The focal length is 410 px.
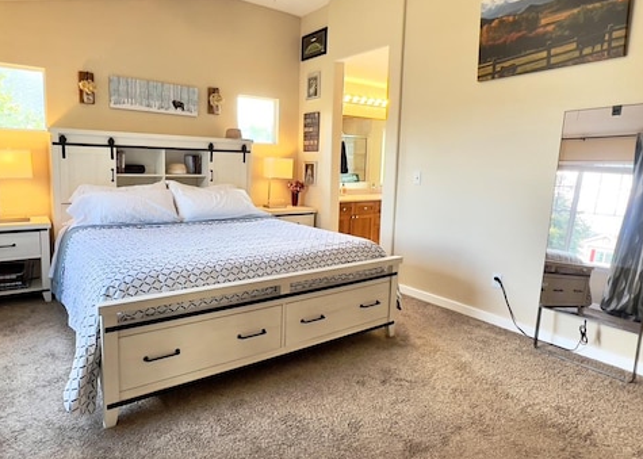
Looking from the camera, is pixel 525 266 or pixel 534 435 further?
pixel 525 266

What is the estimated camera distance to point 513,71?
10.2 ft

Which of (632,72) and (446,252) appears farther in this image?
(446,252)

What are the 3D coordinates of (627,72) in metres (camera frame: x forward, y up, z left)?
(2.64, 0.96, -1.83)

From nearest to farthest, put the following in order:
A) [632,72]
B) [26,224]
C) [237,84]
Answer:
[632,72], [26,224], [237,84]

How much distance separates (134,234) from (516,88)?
299cm

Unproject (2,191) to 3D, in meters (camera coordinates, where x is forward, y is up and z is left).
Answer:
(3.35, 0.34, 2.88)

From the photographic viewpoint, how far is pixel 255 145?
4930 millimetres

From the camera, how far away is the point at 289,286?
7.74ft

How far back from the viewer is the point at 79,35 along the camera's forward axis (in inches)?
140

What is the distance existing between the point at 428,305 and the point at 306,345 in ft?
5.48

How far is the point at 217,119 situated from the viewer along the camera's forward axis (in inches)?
179

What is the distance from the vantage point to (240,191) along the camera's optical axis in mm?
3948

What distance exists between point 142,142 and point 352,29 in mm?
2467

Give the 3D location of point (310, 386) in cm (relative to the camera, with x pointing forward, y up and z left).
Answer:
(229, -86, 7)

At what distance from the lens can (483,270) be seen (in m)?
3.45

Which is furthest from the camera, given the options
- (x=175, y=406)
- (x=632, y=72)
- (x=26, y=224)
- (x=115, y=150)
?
(x=115, y=150)

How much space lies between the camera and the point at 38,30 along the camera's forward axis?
131 inches

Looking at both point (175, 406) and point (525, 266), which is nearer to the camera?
point (175, 406)

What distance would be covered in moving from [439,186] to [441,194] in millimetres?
76

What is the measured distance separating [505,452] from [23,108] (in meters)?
4.35

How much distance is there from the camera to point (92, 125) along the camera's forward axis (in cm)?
374

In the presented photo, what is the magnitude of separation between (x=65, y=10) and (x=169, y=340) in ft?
11.1
